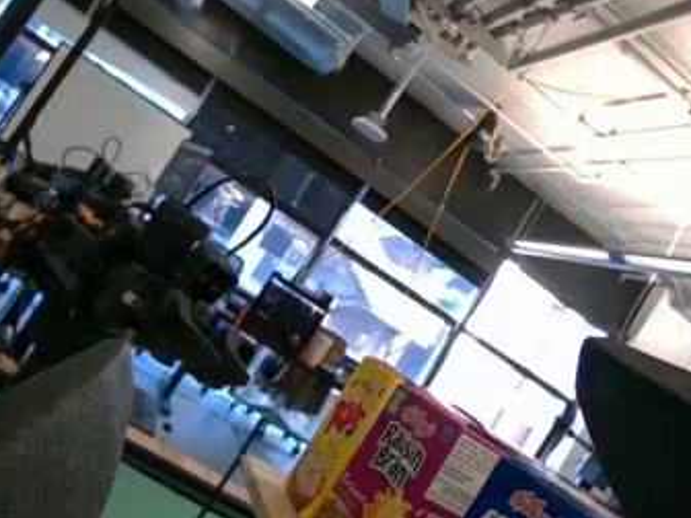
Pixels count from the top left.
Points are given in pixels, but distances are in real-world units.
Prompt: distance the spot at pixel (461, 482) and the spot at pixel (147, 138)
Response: 193 cm

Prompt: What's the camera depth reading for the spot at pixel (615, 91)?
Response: 293 cm

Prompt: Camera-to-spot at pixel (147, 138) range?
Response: 204 cm

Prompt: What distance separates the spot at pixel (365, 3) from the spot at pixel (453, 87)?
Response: 59 cm

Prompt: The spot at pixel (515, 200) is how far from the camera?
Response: 366 cm

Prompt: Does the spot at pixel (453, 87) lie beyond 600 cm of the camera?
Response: Nope

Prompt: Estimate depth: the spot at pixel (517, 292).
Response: 344 cm

